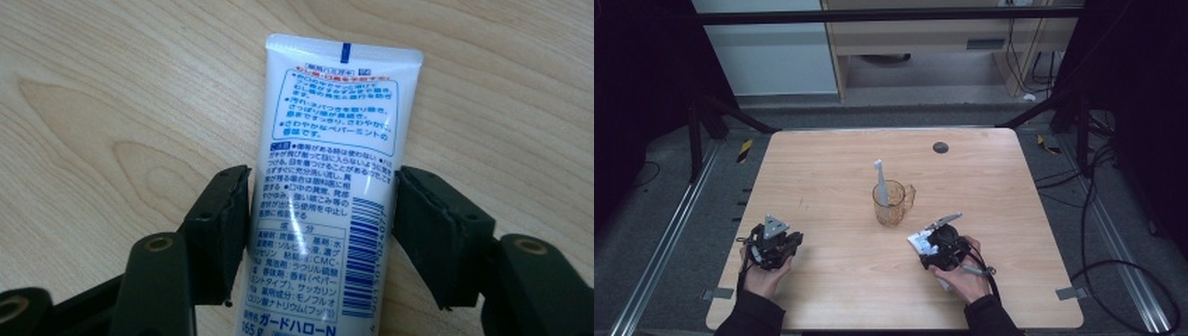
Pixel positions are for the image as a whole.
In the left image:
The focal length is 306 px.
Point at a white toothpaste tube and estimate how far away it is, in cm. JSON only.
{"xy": [337, 119], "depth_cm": 10.2}
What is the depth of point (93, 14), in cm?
14.0
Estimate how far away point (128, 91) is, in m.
0.131
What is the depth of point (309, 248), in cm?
8.4
